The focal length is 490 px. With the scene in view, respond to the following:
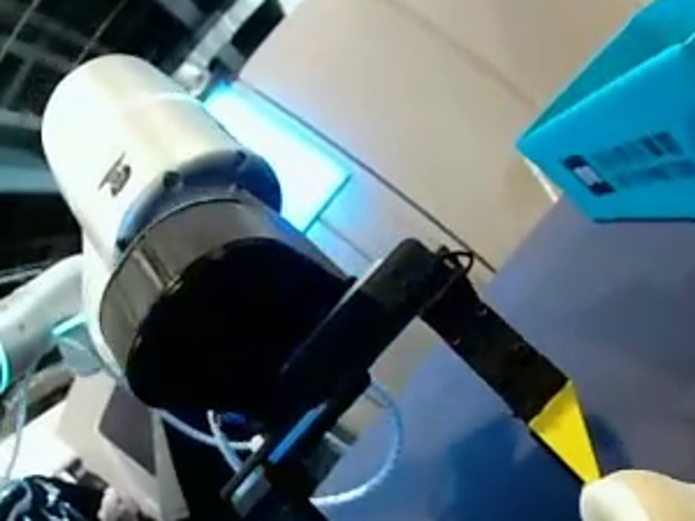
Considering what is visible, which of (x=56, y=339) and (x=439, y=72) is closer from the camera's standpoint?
(x=56, y=339)

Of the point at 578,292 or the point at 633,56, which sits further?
the point at 633,56

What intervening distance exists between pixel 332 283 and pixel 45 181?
611.8 centimetres

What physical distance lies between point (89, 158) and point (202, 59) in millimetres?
5965

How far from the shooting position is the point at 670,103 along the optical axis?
10.43 inches

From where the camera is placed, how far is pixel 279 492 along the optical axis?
17.6 centimetres

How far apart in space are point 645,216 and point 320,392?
412 mm

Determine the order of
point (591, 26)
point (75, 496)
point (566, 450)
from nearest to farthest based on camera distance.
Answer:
point (566, 450) → point (75, 496) → point (591, 26)

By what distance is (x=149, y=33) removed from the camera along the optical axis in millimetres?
5091

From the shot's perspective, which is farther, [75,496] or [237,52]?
[237,52]

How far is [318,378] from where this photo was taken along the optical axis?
7.05 inches

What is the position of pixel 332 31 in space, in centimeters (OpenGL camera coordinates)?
(-8.7, 97.3, -189.3)

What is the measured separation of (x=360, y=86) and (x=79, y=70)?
1.738 m

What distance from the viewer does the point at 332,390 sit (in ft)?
0.600

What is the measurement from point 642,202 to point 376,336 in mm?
371

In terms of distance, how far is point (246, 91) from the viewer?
6.255 ft

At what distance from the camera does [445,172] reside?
1.918 metres

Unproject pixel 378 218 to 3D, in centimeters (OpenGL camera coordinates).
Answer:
(12.2, 17.0, -196.9)

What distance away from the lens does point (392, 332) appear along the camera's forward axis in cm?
17.6

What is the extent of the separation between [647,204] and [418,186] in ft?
5.062

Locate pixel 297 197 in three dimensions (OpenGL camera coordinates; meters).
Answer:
(-0.185, 0.237, -1.806)

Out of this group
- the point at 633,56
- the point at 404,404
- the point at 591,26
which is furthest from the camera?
the point at 591,26

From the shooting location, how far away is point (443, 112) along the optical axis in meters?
1.889
